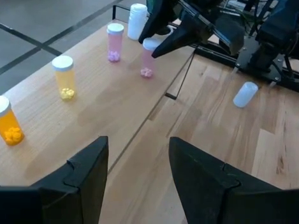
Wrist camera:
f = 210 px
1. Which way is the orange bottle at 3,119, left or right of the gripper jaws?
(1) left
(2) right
(1) left
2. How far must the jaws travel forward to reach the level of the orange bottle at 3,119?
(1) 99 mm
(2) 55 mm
(1) 99 mm
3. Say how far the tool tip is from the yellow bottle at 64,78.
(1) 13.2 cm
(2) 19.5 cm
(2) 19.5 cm
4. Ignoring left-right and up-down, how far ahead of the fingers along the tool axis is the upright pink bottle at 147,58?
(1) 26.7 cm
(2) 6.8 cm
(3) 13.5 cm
(1) 26.7 cm
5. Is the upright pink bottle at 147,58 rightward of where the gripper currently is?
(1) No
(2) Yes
(2) Yes
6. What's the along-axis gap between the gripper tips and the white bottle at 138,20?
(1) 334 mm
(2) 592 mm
(1) 334 mm
